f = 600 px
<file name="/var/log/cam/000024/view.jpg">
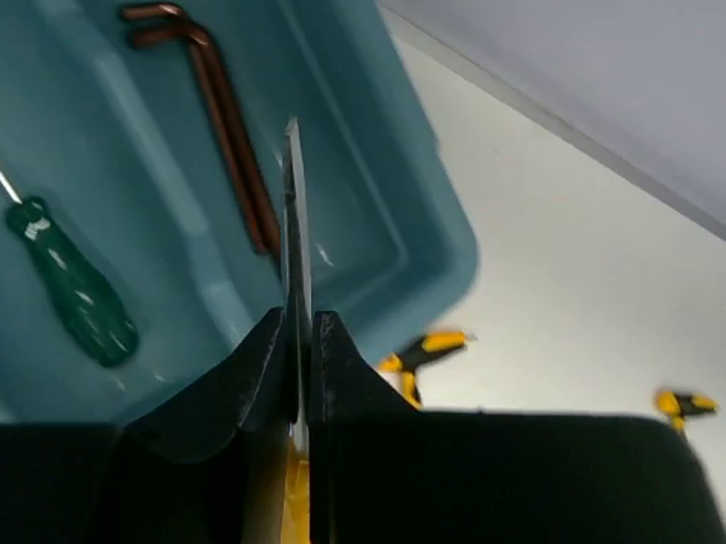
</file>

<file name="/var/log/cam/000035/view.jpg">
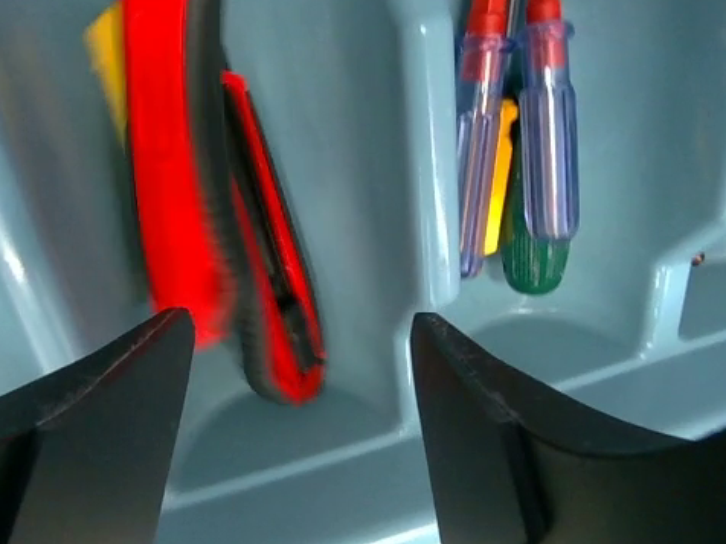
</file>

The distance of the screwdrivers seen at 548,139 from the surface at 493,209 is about 36 mm.
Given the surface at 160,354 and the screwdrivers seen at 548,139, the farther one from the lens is the screwdrivers seen at 548,139.
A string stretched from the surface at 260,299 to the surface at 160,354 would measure 107 mm.
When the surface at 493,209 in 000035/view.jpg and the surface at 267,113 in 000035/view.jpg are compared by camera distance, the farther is the surface at 493,209 in 000035/view.jpg.
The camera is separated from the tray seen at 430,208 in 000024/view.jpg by 330 mm.
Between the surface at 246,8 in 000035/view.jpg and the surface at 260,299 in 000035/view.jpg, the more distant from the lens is the surface at 260,299 in 000035/view.jpg.
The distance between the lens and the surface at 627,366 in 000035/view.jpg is 279 mm.
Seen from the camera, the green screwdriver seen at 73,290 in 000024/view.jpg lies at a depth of 289 mm.
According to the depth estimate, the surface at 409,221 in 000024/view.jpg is 344 mm from the camera.
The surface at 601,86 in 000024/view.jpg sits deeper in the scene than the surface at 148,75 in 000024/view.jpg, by 129 mm.
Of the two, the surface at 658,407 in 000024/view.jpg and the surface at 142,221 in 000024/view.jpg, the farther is the surface at 658,407 in 000024/view.jpg.
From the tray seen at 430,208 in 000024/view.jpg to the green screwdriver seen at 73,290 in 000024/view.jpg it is 191 mm.
